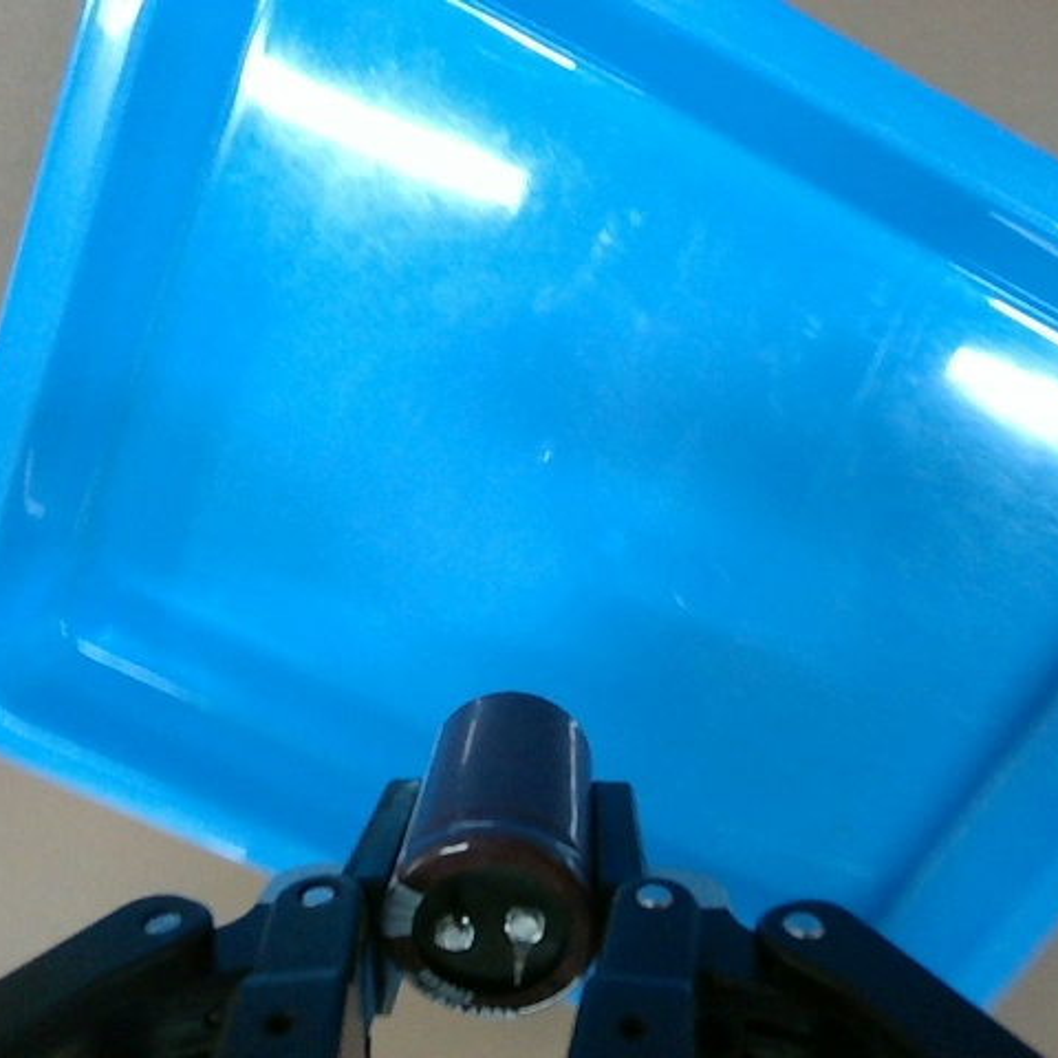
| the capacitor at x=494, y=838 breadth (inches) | 1.1 |
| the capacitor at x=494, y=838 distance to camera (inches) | 4.7 |
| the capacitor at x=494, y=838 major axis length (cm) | 5.2 |
